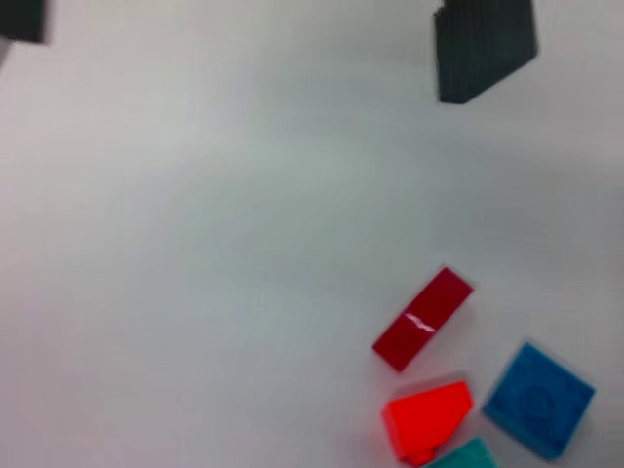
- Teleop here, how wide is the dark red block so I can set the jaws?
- 1.5 cm
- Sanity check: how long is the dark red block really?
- 4.7 cm
